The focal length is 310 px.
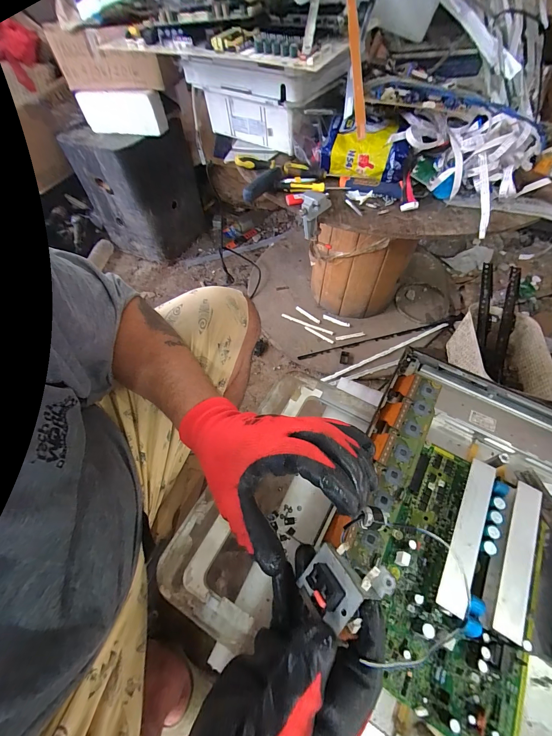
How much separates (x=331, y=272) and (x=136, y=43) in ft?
2.08

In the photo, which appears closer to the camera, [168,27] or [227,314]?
[227,314]

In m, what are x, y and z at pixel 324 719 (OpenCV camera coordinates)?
(0.028, 0.202, 0.176)

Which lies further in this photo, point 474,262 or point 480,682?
point 474,262

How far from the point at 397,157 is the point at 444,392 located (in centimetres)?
43.0

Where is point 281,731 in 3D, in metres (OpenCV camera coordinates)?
(0.003, 0.187, 0.157)

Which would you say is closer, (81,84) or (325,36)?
(325,36)

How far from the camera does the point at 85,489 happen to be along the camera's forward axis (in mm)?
301

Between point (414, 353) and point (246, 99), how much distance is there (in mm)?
614

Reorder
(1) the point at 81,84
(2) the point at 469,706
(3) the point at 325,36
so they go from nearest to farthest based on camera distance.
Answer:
(2) the point at 469,706 → (3) the point at 325,36 → (1) the point at 81,84

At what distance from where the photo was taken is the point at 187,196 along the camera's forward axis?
1.14 metres

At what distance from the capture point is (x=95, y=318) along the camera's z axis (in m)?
0.31

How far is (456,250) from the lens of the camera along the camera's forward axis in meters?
1.22

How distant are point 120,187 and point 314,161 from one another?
731mm

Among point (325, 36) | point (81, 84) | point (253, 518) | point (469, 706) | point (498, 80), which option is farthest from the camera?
point (81, 84)

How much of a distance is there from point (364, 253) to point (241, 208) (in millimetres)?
796

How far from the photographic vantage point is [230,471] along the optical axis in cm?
25.1

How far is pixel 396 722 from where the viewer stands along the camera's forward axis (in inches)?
12.72

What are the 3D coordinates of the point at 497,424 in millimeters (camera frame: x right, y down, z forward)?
(368, 94, 510)

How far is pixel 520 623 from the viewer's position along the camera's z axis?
1.097 feet

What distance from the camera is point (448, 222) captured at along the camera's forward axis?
534 mm

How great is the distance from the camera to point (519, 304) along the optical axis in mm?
1079

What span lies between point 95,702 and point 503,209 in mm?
912
